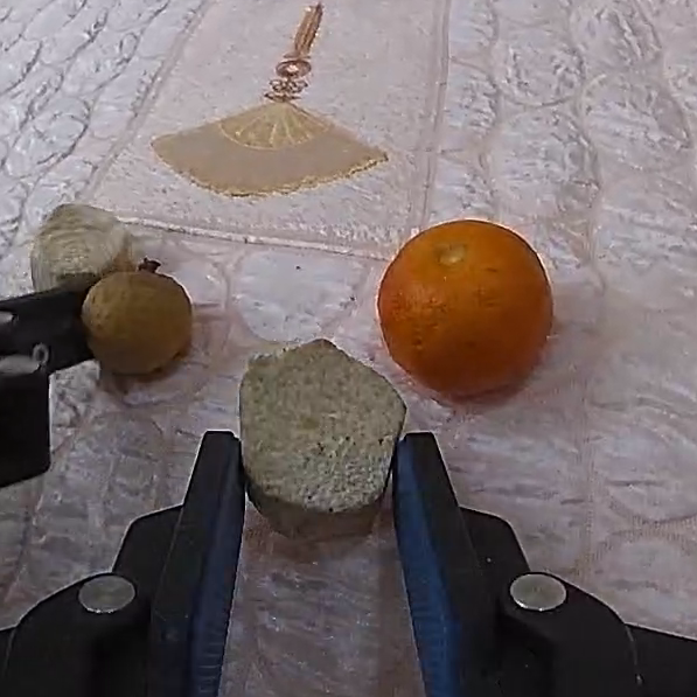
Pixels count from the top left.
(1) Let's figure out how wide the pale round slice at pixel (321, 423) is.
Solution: 2.6 cm.
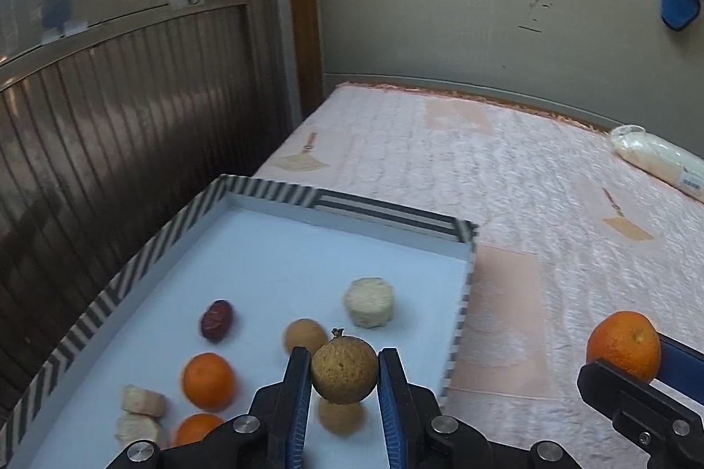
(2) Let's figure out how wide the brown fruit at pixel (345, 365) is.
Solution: 2.2 cm.
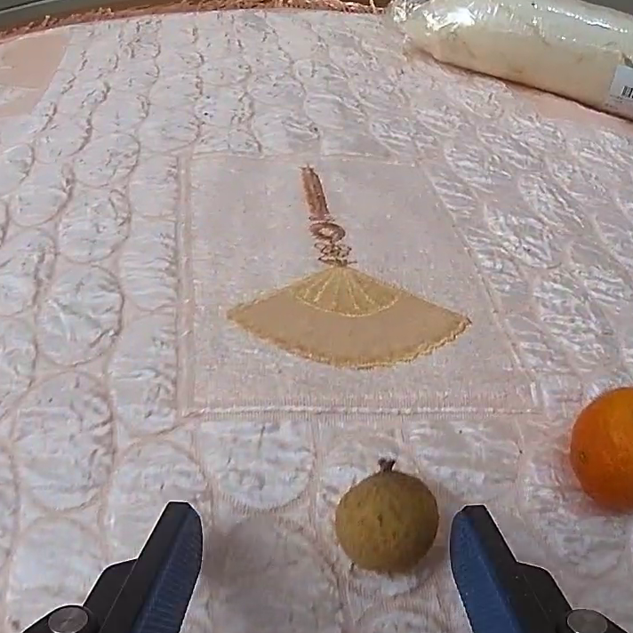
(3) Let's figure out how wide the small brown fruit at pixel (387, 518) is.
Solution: 2.4 cm.
